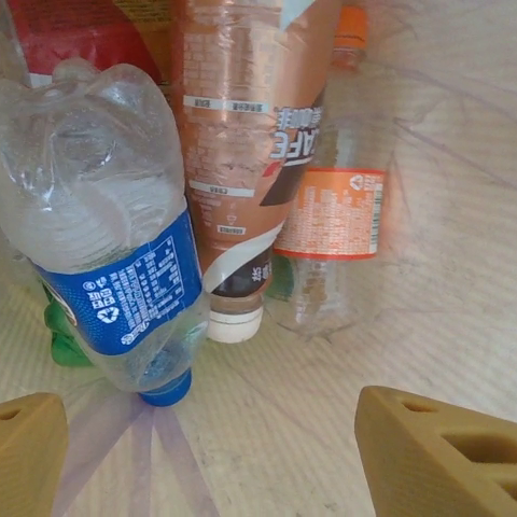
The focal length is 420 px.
If you cropped inward from the right edge of this photo, which would be cut off first, the brown bottle at pixel (234, 162) or the blue label at pixel (128, 299)? the brown bottle
Nudge the brown bottle at pixel (234, 162) a little leftward in the picture: are the blue label at pixel (128, 299) and the brown bottle at pixel (234, 162) then further apart or closer together? closer together
If the photo is revealed on screen with an upward wipe, which of the brown bottle at pixel (234, 162) or the blue label at pixel (128, 299) shows up first? the blue label
